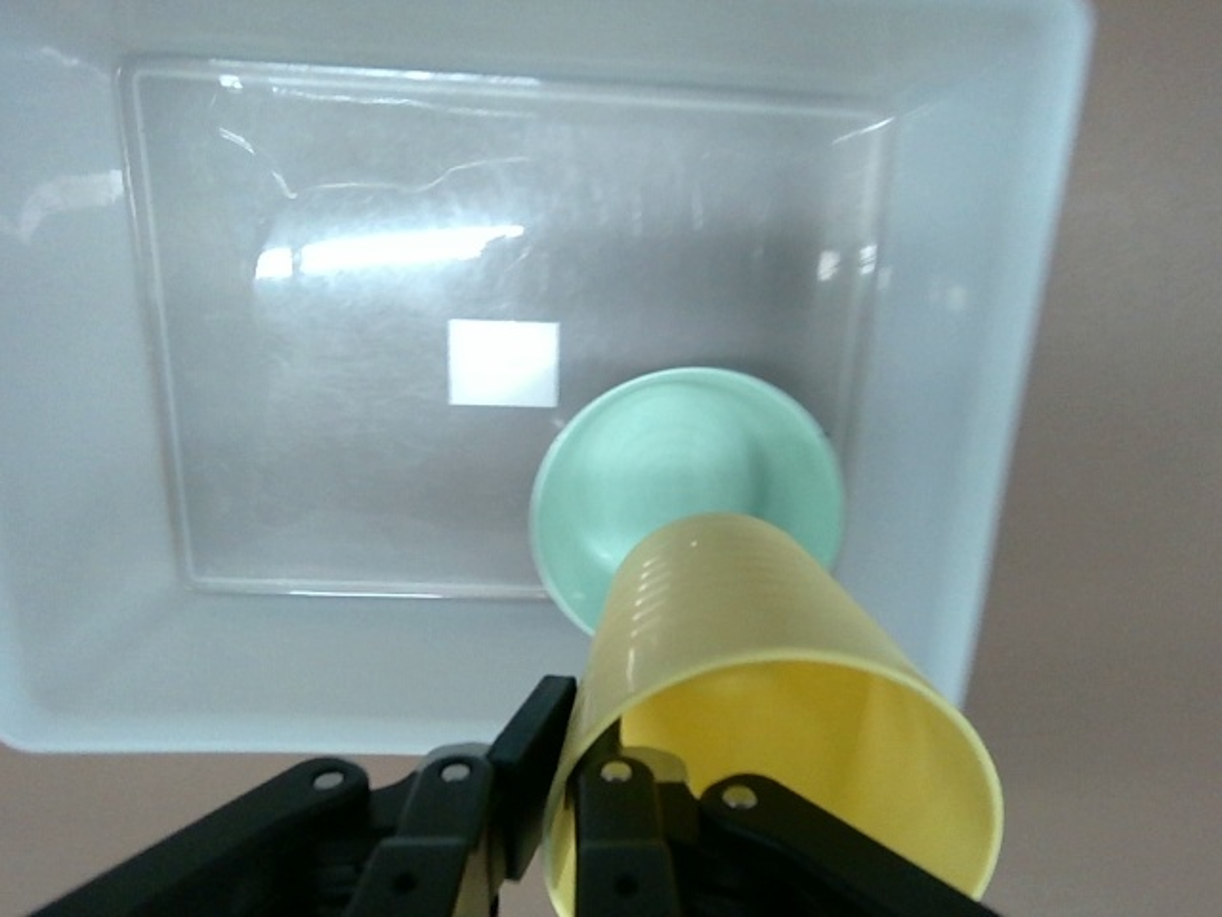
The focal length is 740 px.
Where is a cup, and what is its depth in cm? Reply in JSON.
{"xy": [860, 740], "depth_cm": 17.8}
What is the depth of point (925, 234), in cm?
27.8
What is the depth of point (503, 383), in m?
0.31
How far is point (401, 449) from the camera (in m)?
0.32
